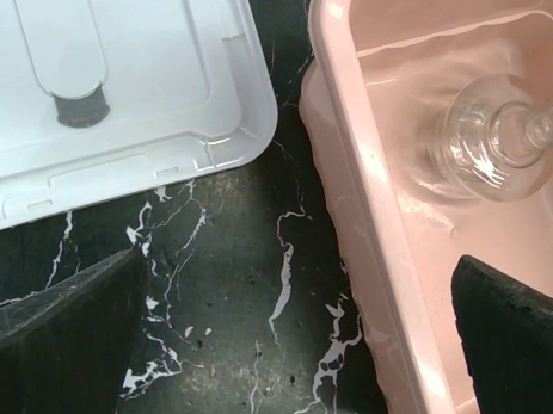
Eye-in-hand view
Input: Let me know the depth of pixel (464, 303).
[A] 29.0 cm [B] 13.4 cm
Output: B
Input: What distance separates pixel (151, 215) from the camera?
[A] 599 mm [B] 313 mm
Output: B
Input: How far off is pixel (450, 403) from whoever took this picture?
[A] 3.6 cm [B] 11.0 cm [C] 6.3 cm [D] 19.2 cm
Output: D
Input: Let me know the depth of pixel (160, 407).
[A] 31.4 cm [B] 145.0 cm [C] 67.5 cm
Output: A
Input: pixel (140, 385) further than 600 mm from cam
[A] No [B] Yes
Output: A
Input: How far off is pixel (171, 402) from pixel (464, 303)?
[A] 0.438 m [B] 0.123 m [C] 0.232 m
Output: C
